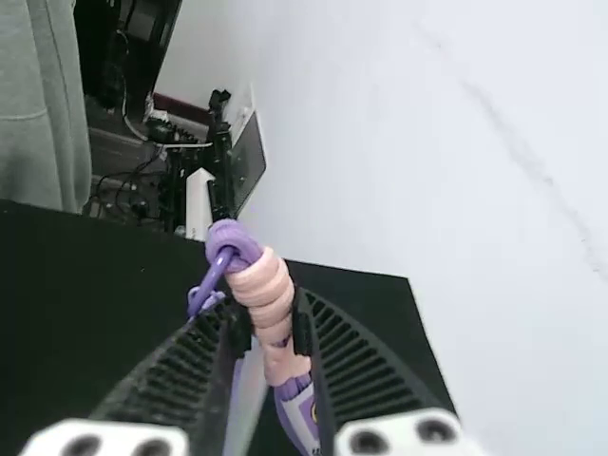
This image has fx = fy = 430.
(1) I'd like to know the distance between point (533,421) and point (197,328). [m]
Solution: Approximately 0.539 m.
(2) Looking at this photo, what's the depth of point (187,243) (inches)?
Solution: Approximately 17.5 in.
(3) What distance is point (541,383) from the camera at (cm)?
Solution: Approximately 50.5 cm.
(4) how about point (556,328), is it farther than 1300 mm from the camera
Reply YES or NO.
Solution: NO.
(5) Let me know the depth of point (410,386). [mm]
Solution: Approximately 86 mm.
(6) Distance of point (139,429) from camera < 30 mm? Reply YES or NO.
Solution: NO.
